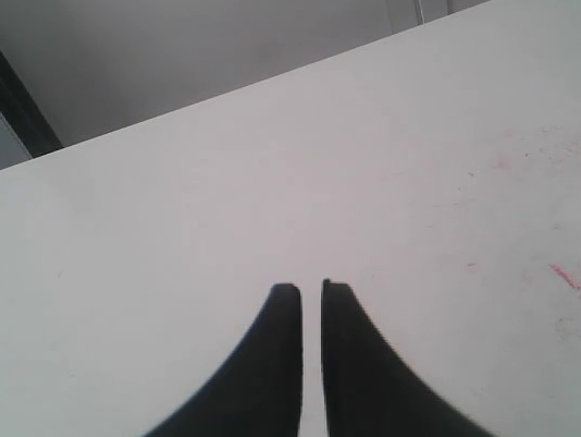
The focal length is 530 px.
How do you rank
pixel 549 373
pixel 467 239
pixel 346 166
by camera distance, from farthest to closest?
pixel 346 166, pixel 467 239, pixel 549 373

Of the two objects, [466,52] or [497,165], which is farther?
[466,52]

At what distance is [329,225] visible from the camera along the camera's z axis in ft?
1.463

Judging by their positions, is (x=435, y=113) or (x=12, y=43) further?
(x=12, y=43)

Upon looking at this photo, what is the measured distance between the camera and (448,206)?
42.0 centimetres

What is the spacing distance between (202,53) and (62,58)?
22.9 centimetres

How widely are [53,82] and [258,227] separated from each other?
0.636 meters

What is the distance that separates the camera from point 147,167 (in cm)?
59.1

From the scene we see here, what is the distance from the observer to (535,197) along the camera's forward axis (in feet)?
1.314

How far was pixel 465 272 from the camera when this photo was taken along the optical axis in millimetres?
377

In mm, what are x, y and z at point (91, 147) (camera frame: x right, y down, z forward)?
(-243, -87, 660)

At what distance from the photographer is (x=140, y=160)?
60.4 cm

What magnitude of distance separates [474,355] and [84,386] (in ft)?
0.925

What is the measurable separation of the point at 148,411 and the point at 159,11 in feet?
2.144

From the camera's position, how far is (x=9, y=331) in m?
0.477

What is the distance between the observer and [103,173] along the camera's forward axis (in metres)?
0.608

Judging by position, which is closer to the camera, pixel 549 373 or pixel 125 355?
pixel 549 373

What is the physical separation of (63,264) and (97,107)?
0.545 metres

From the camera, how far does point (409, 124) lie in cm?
50.5

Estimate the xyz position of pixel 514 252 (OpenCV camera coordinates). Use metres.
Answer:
(0.156, 0.023, 0.376)

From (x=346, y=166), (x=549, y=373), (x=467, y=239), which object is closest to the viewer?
(x=549, y=373)

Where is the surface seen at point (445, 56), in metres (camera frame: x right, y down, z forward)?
(0.169, -0.176, 0.570)

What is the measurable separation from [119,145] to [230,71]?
361 millimetres
